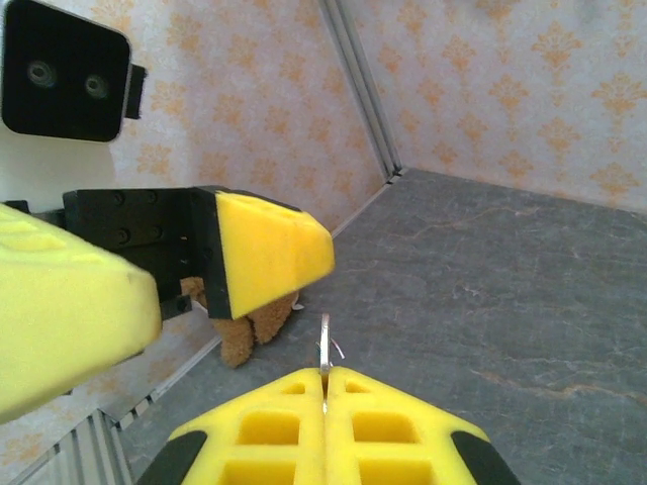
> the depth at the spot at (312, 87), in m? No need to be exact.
The depth is 0.73 m.
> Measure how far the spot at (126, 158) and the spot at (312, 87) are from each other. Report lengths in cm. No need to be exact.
I'd say 35 cm.
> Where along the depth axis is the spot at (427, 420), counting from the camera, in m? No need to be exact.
Depth: 0.07 m.
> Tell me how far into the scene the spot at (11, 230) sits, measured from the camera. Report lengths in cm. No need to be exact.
The spot at (11, 230) sits about 9 cm away.
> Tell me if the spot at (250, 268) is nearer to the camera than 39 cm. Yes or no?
yes
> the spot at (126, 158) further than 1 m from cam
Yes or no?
no
